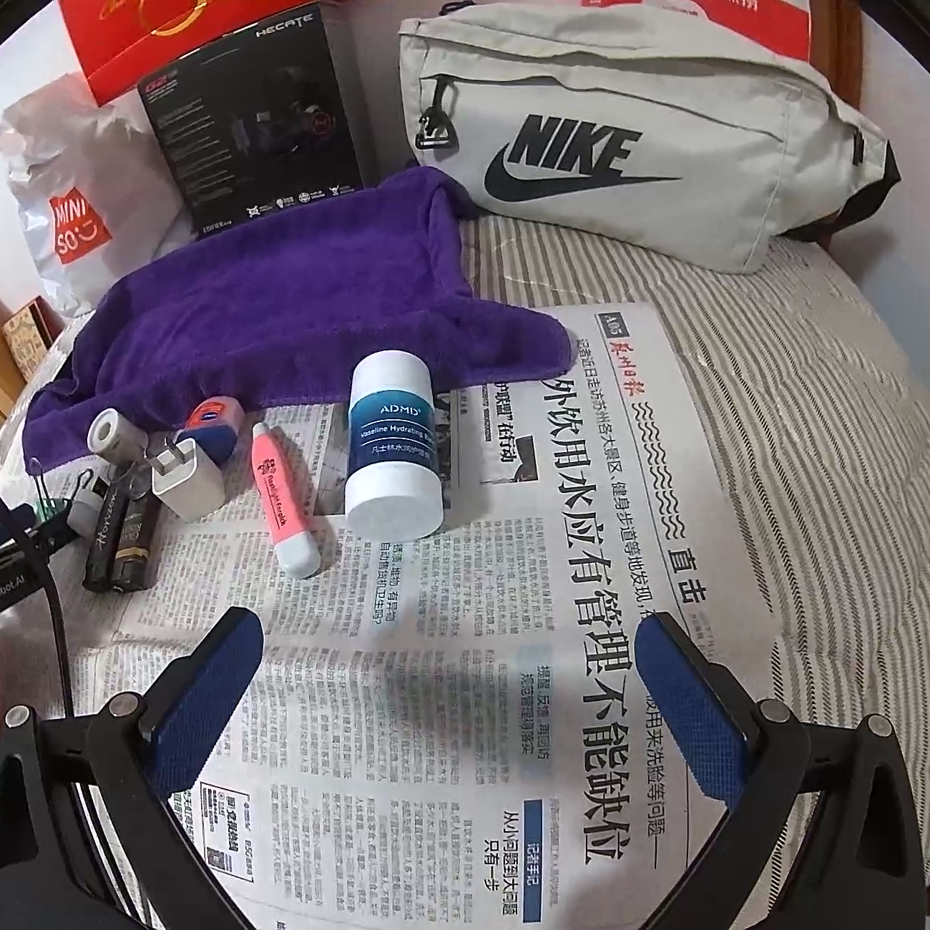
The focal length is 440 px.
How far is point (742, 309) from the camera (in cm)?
22.5
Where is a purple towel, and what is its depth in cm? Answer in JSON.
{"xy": [267, 311], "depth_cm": 27.2}
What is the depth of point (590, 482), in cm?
17.1
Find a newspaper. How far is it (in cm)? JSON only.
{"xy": [446, 740], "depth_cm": 12.7}
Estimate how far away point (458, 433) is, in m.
0.195
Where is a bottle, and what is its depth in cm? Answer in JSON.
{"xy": [394, 495], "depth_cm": 14.6}
